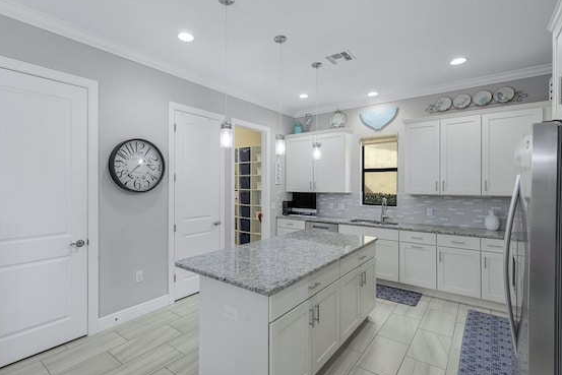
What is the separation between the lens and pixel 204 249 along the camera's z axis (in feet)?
12.1

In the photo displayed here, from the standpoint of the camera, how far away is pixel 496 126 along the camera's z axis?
11.5 ft

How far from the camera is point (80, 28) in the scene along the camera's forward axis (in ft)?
7.93

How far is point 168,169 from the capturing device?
3.23 m

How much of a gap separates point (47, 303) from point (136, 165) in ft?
4.73

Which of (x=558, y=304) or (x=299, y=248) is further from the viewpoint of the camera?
(x=299, y=248)

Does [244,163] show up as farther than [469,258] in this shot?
Yes

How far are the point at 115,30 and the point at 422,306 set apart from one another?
4.38m

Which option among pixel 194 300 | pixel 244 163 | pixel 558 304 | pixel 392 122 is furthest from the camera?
pixel 244 163

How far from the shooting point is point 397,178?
4.47 m

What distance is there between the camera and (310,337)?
74.6 inches

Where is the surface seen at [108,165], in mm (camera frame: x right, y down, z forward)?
(-1711, -221, 2680)

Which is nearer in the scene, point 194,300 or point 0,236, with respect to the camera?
point 0,236

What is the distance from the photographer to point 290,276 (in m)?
1.68

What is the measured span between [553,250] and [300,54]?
8.79ft

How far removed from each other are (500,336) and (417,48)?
2.93m

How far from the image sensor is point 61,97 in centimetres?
235

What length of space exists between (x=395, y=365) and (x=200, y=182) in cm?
282

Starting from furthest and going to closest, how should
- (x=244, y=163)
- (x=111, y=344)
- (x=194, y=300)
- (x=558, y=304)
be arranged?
(x=244, y=163) > (x=194, y=300) > (x=111, y=344) > (x=558, y=304)

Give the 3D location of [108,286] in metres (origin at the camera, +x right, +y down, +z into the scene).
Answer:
(-1.72, 0.98, 2.69)

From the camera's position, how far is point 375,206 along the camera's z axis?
4.64 metres

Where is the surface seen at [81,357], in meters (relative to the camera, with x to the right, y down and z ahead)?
(-1.66, 1.41, 2.24)

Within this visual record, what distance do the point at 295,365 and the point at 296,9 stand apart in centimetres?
259
